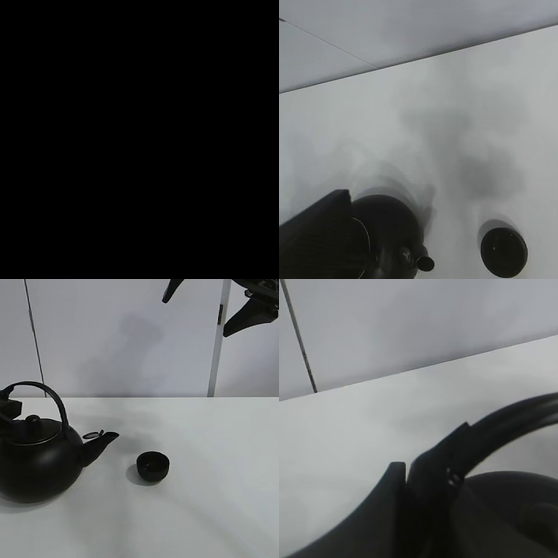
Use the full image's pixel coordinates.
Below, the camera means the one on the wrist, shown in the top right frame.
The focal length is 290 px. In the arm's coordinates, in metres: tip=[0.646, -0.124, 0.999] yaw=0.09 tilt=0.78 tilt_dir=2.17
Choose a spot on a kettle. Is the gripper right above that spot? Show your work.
Kettle: pixel (386, 232)
Spot straight below the gripper: (539, 214)
Gap right in the image ≈ -0.152 m
Gap up in the image ≈ -0.020 m
Image right, in the arm's axes = (cos(yaw), sin(yaw)) = (cos(0.09), sin(0.09)) = (0.996, 0.090)
Image up, in the arm's axes = (-sin(yaw), cos(yaw)) = (-0.090, 0.996)
Move = gap right × image right + gap up × image up = -0.152 × (0.996, 0.090) + (-0.020) × (-0.090, 0.996) = (-0.150, -0.034) m
New position = tip + move = (0.646, -0.124) + (-0.150, -0.034) = (0.496, -0.158) m
Distance to move = √((-0.150)² + (-0.034)²) = 0.154 m
Lined up (within 0.02 m)? 0.154 ≥ 0.02, so no
